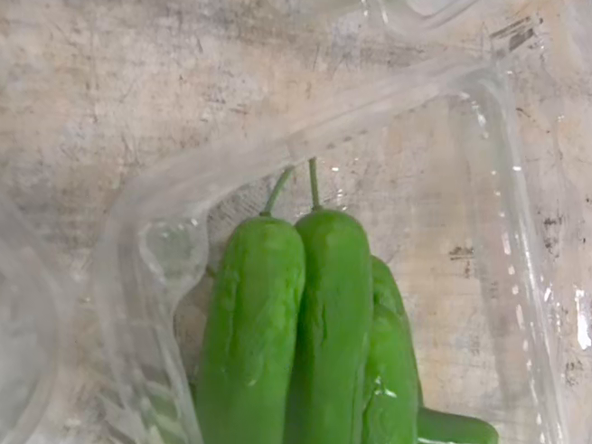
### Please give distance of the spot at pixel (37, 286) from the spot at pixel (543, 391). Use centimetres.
Around 25.5 centimetres, point to point.

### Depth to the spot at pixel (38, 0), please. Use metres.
I'd estimate 0.137 metres.

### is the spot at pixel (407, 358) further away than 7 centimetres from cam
yes

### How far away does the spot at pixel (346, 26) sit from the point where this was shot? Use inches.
Estimated at 8.4 inches.

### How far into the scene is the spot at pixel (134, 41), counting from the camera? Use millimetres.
Roughly 155 millimetres from the viewpoint.

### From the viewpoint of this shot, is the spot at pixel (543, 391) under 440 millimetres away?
yes

